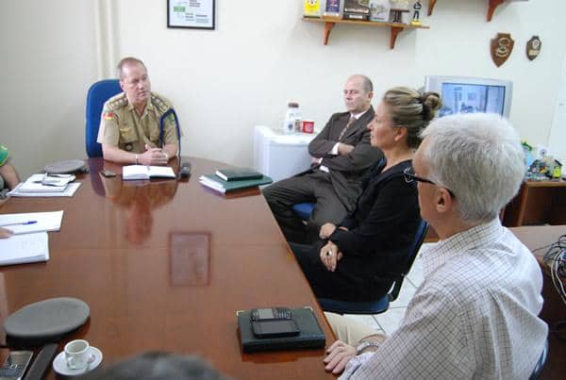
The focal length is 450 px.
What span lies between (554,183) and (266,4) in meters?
2.55

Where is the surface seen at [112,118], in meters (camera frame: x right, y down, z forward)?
(-0.97, -0.41, 2.57)

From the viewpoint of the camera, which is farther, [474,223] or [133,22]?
[133,22]

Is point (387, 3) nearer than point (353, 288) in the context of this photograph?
No

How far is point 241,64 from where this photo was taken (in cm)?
334

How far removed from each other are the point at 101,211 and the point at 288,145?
61.9 inches

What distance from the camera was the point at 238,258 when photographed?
1416 mm

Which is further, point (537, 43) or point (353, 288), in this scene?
point (537, 43)

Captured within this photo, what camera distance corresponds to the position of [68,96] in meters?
3.21

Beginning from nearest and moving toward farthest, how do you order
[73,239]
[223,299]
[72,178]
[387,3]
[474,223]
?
[474,223]
[223,299]
[73,239]
[72,178]
[387,3]

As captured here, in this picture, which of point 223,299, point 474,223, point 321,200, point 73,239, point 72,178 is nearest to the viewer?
point 474,223

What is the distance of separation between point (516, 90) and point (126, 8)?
3.16 m

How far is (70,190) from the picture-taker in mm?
2002

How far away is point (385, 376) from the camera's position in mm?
886

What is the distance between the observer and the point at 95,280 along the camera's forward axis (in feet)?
4.08

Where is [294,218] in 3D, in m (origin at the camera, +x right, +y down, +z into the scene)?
(0.07, 0.18, 2.86)

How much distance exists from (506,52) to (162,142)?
9.32 feet

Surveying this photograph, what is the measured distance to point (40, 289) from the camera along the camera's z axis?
119cm

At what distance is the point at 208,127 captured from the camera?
136 inches

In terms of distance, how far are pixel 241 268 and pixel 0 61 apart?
2729mm

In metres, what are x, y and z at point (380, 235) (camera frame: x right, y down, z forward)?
(0.36, 0.17, 1.65)

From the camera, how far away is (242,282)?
1271mm

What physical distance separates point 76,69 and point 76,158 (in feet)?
2.12
